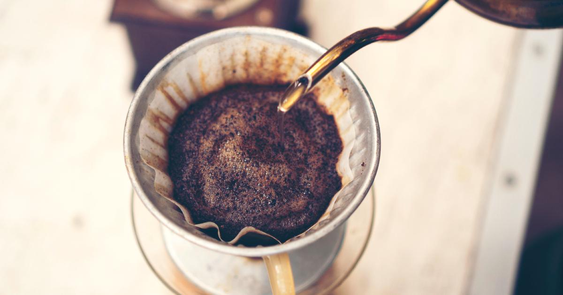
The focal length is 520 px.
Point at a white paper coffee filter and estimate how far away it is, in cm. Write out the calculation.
Location: (243, 70)
Edges: (148, 101), (356, 120)
Size in pixels = sqrt((356 - 148)^2 + (120 - 101)^2) = 209 px
Physical size: about 9.4 cm
Distance = focal length * physical size / size in pixels = 520 * 9.4 / 209 = 23.4 cm
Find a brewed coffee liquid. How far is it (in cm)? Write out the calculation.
Location: (254, 162)
Edges: (168, 149), (338, 176)
Size in pixels = sqrt((338 - 168)^2 + (176 - 149)^2) = 172 px
Physical size: about 7.8 cm
Distance = focal length * physical size / size in pixels = 520 * 7.8 / 172 = 23.6 cm
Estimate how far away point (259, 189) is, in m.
0.227
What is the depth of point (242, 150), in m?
0.230
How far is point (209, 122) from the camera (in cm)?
24.0
